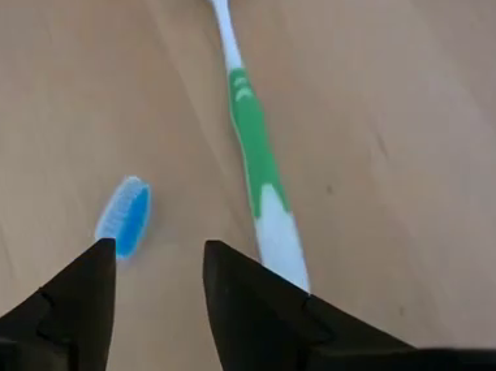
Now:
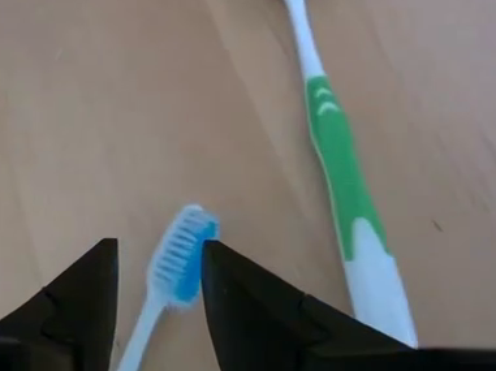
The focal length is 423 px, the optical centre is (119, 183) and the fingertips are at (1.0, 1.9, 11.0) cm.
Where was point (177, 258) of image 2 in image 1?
[116, 220]
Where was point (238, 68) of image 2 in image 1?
[173, 62]
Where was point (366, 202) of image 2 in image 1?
[272, 171]
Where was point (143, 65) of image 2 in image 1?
[93, 61]
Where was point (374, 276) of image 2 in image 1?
[277, 230]
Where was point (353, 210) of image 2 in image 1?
[262, 177]
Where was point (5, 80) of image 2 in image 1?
out of view
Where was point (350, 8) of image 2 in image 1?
[266, 8]
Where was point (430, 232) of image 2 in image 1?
[325, 194]
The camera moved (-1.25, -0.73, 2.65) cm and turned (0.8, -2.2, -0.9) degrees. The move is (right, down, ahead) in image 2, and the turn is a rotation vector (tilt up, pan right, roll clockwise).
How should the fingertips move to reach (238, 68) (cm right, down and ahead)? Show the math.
Same point in image 1: (173, 62)
Lens distortion: small
Corrected for the turn = (173, 62) rotated by (-0.8, 2.2, 0.9) degrees = (191, 69)
Parallax in x = 191 - 238 = -47 px
Pixels from centre = 191 - 119 = 72 px
Depth = (focal length * move right - pixels from centre * move ahead) / parallax = (423 * (-1.25) - 72 * 2.65) / (-47) = (-528.75 - 190.8) / (-47) = -719.55 / (-47) = 15.3 cm
Right of the camera = (x - centre x) * depth / focal length = (238 - 119) * 15.3 / 423 = 4.3 cm
Down from the camera = (y - centre y) * depth / focal length = (68 - 183) * 15.3 / 423 = -4.2 cm
Offset = (right, down, depth) - fingertips = (4.3, -4.2, 15.3) - (1.0, 1.9, 11.0) = (3.3, -6.1, 4.3) cm
Is that point where the fingertips would close? no
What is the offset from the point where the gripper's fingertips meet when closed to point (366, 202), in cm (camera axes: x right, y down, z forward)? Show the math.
Same point in image 1: (272, 171)
Lens distortion: small
Corrected for the turn = (272, 171) rotated by (-0.8, 2.2, 0.9) degrees = (291, 179)
Parallax in x = 291 - 366 = -75 px
Pixels from centre = 291 - 119 = 172 px
Depth = (focal length * move right - pixels from centre * move ahead) / parallax = (423 * (-1.25) - 172 * 2.65) / (-75) = (-528.75 - 455.8) / (-75) = -984.55 / (-75) = 13.1 cm
Right of the camera = (x - centre x) * depth / focal length = (366 - 119) * 13.1 / 423 = 7.6 cm
Down from the camera = (y - centre y) * depth / focal length = (202 - 183) * 13.1 / 423 = 0.6 cm
Offset = (right, down, depth) - fingertips = (7.6, 0.6, 13.1) - (1.0, 1.9, 11.0) = (6.6, -1.3, 2.1) cm
Is that point where the fingertips would close? no
